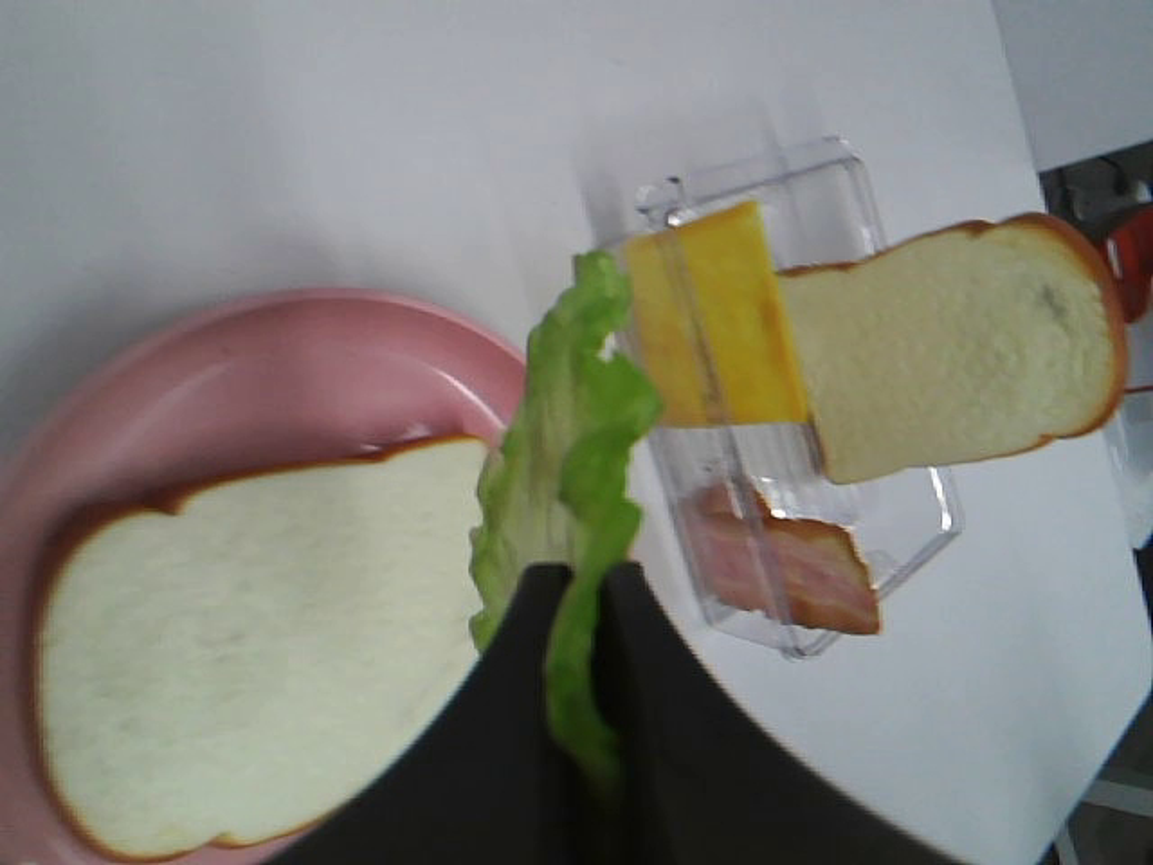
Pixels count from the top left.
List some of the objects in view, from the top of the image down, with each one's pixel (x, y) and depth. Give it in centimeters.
- clear plastic container: [815, 200], 45.2 cm
- yellow cheese slice: [712, 328], 32.6 cm
- white bread slice: [975, 341], 37.0 cm
- pink plate: [265, 381], 27.3 cm
- bacon slice: [826, 581], 31.7 cm
- white bread slice: [233, 667], 24.1 cm

